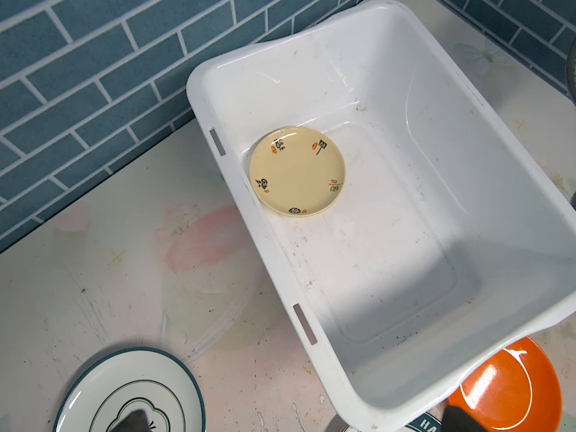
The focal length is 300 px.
If this photo were rotated 360 degrees, which side would the orange plate @ [509, 396] be on, right or left?
right
To spot the orange plate @ [509, 396] near the end of an edge-to-edge sweep of the photo, should the sweep begin at the left or right edge?
left
